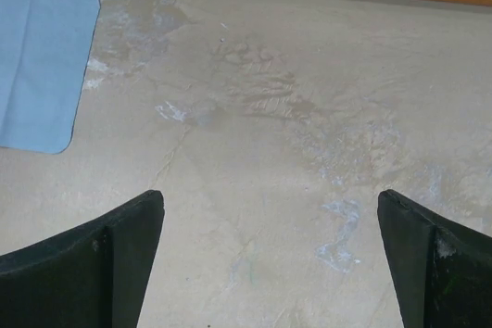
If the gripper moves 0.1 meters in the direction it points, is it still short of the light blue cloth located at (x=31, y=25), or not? yes
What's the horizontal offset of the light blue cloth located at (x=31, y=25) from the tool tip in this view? left 0.191 meters
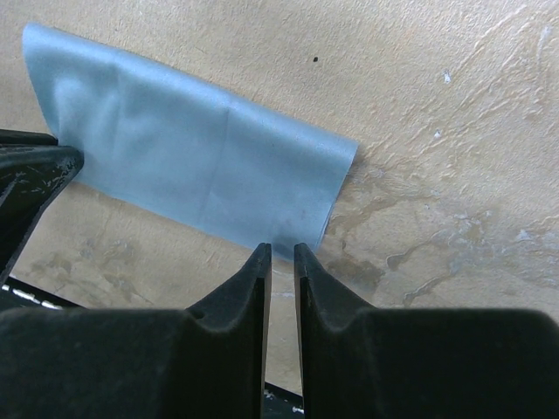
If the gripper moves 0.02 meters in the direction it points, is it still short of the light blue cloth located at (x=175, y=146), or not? yes
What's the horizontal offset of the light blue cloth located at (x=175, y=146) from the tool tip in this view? left 0.046 meters
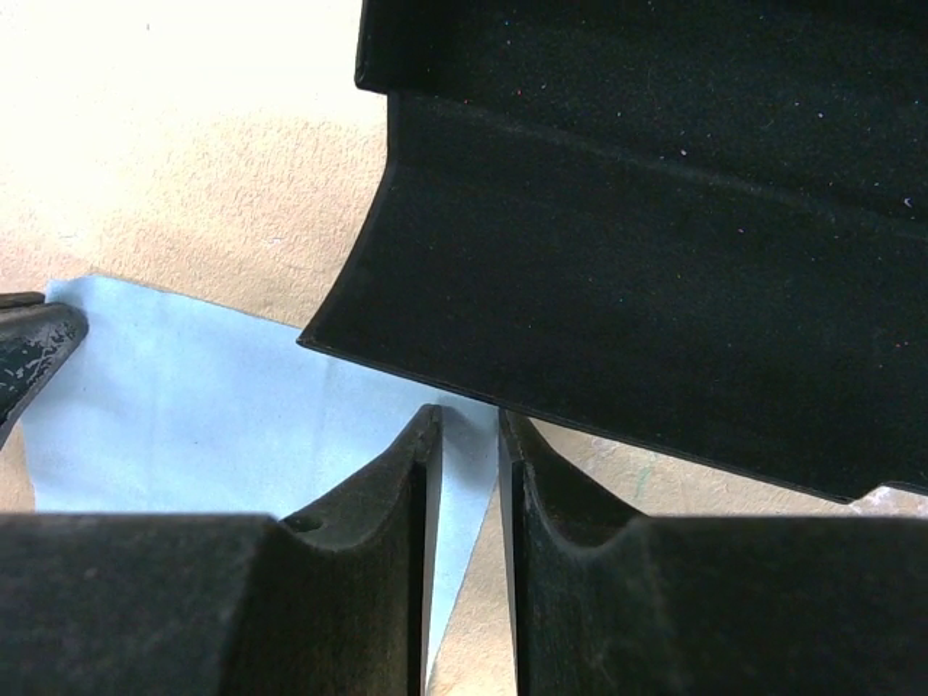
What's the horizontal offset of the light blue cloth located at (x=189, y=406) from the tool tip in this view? left 0.081 meters
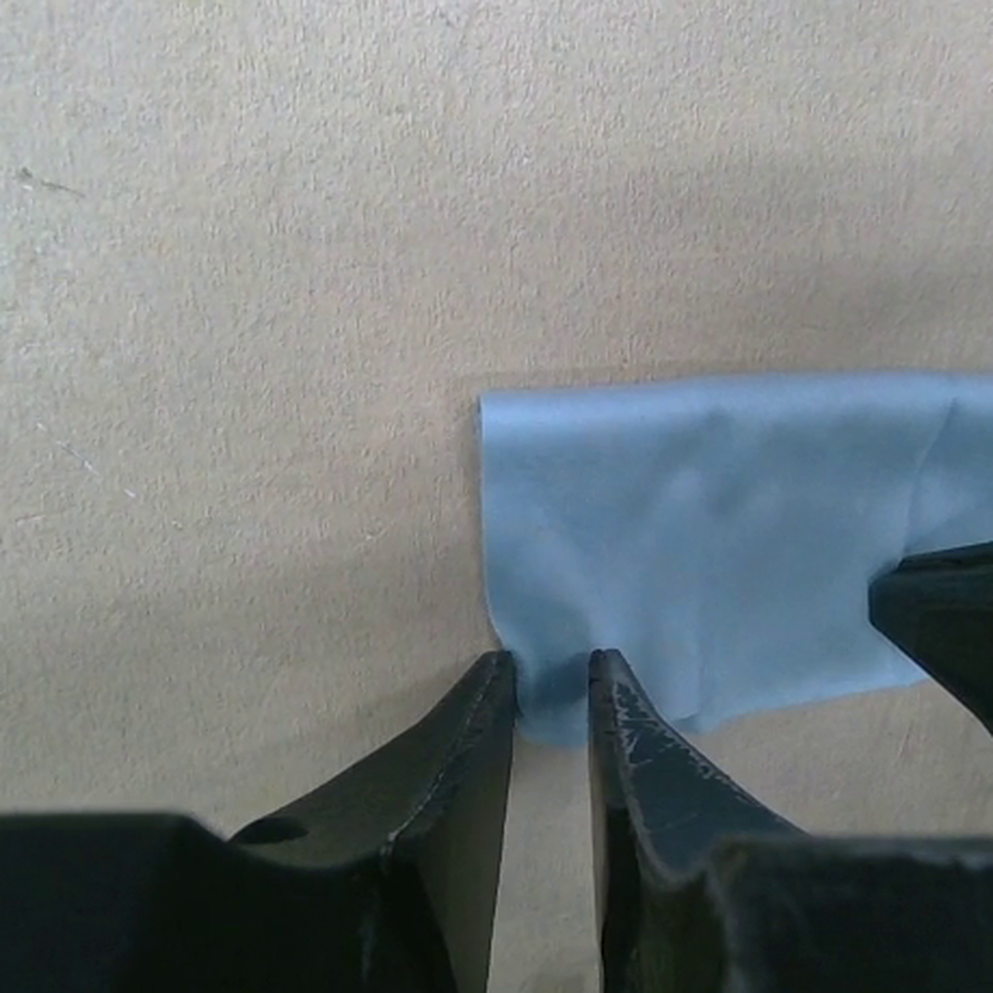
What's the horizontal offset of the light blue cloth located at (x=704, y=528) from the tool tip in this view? right 0.028 meters
